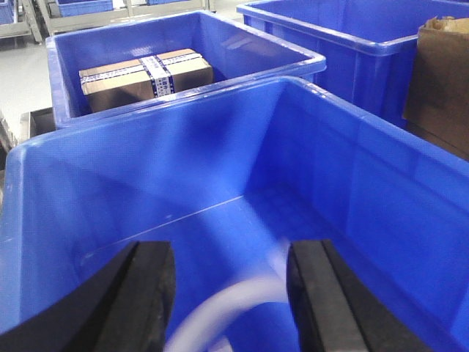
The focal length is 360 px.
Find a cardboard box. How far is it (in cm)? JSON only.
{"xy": [133, 81], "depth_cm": 74.1}
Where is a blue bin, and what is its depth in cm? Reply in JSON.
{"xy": [238, 50], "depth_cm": 70.5}
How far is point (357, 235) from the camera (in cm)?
40.5
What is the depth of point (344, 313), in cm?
7.7
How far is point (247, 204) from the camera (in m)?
0.50
